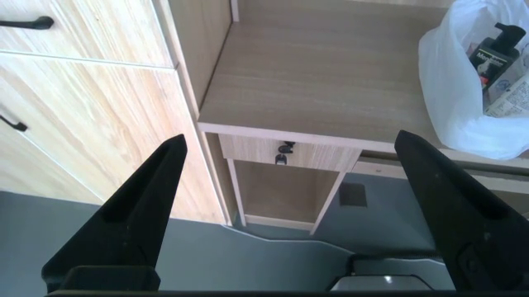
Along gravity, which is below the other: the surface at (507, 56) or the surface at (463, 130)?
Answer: the surface at (463, 130)
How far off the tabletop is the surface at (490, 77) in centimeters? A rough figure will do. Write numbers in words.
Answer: five centimetres
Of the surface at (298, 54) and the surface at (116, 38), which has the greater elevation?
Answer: the surface at (116, 38)
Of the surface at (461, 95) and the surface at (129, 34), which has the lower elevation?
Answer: the surface at (461, 95)
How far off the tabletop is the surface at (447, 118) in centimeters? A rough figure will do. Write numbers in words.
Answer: six centimetres
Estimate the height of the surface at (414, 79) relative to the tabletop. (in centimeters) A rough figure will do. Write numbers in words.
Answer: zero centimetres
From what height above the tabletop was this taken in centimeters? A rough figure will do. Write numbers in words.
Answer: thirty-nine centimetres
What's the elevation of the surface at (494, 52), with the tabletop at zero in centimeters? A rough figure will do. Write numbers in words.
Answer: ten centimetres
